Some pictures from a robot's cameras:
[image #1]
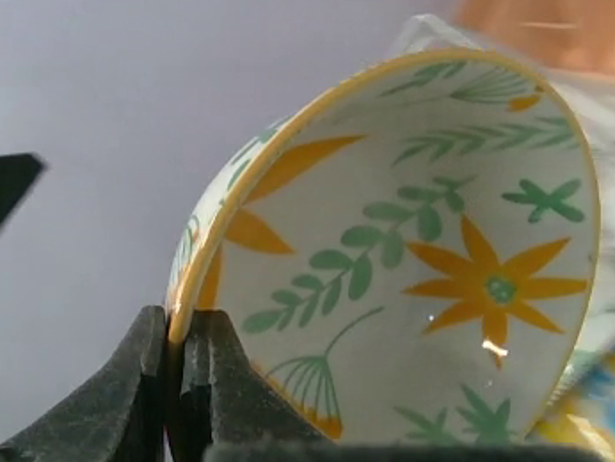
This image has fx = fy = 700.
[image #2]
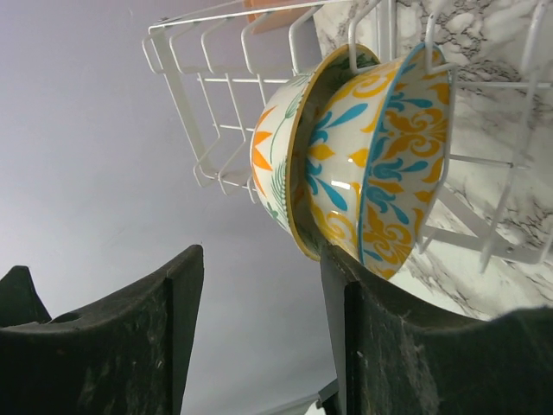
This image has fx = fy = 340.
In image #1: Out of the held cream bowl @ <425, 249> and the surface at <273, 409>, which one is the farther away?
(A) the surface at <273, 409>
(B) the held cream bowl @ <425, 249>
B
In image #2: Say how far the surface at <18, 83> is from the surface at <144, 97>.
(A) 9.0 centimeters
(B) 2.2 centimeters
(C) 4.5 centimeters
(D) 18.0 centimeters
D
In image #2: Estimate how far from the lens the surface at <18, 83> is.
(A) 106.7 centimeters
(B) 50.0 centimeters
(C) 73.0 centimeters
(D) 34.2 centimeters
B
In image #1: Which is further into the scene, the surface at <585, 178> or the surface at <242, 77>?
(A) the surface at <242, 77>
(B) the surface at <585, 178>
A
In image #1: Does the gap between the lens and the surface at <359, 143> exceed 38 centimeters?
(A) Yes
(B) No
B
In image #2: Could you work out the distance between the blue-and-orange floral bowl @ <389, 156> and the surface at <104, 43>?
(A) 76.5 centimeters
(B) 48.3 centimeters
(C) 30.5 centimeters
B
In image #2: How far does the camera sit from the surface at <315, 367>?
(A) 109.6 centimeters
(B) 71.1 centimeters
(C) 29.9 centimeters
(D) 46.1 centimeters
B
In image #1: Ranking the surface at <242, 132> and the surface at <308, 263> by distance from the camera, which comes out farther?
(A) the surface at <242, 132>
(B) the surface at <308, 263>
A
